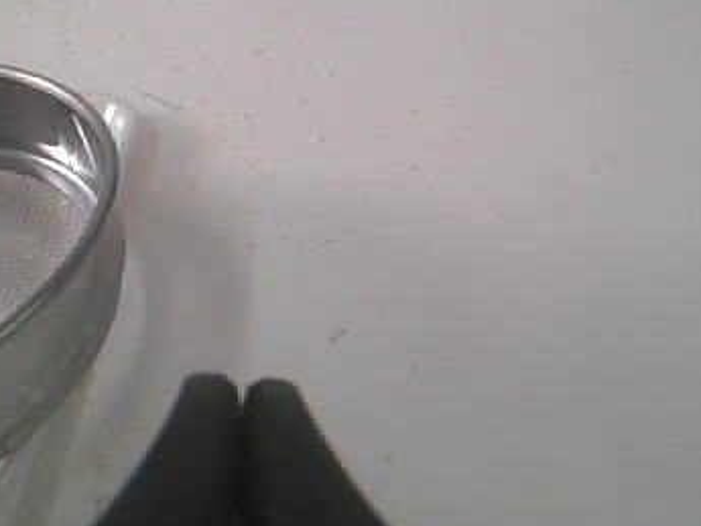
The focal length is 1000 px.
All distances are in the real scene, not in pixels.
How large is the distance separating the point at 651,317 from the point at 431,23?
0.23m

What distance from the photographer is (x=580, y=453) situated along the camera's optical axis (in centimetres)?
33.4

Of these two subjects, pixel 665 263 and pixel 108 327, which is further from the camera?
pixel 665 263

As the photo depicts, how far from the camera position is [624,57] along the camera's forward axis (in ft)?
1.70

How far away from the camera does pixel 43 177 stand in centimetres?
41.6

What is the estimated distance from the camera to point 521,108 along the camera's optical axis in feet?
1.58

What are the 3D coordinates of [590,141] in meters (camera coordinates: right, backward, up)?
(0.107, -0.463, 0.055)

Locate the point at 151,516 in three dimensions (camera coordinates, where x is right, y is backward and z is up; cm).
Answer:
(-1.7, -8.4, -2.1)

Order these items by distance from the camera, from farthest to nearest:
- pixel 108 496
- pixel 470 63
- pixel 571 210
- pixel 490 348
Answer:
pixel 470 63
pixel 571 210
pixel 490 348
pixel 108 496

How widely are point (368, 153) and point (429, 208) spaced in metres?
0.05

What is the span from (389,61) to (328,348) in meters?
0.20

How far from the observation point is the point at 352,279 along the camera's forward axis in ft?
1.29

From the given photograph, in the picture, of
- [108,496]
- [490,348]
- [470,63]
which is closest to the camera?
[108,496]

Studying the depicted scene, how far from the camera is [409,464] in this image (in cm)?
33.1

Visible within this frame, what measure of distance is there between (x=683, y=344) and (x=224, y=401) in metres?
0.29

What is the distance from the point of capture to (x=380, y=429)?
340mm

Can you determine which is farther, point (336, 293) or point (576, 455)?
point (336, 293)

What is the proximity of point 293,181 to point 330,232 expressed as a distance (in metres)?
0.04

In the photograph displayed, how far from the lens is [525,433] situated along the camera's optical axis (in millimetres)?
340

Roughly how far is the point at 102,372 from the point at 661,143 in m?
0.27

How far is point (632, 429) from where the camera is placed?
1.123 ft

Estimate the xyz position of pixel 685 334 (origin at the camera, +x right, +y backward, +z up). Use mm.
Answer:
(117, -374, -24)
